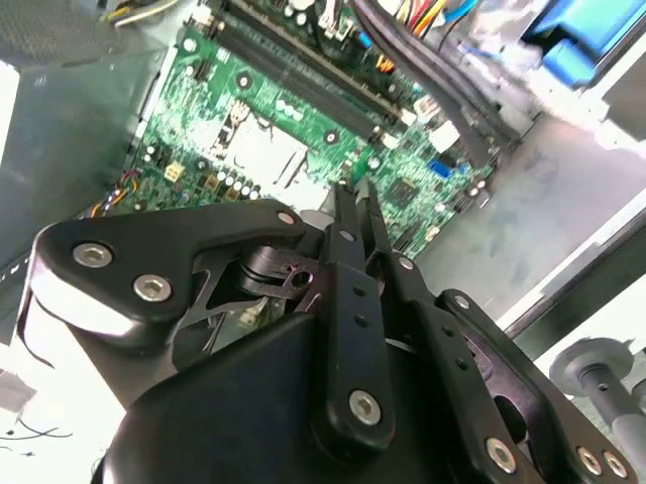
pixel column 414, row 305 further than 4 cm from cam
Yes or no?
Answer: yes
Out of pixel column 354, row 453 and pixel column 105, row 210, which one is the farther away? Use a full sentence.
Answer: Of pixel column 354, row 453 and pixel column 105, row 210, the more distant from the viewpoint is pixel column 105, row 210.
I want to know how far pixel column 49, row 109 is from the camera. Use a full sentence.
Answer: Pixel column 49, row 109 is at a depth of 18.9 cm.
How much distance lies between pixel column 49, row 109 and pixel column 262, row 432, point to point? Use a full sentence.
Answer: Taking depth into account, pixel column 49, row 109 and pixel column 262, row 432 are 19.9 cm apart.
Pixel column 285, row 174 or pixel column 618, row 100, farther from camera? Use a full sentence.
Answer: Comparing how far pixel column 285, row 174 and pixel column 618, row 100 are from the camera, the farther is pixel column 285, row 174.
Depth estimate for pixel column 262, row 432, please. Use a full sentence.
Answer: The estimated depth of pixel column 262, row 432 from the camera is 6.0 cm.
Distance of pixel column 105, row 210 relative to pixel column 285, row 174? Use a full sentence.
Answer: The distance from pixel column 285, row 174 to pixel column 105, row 210 is 15.6 cm.
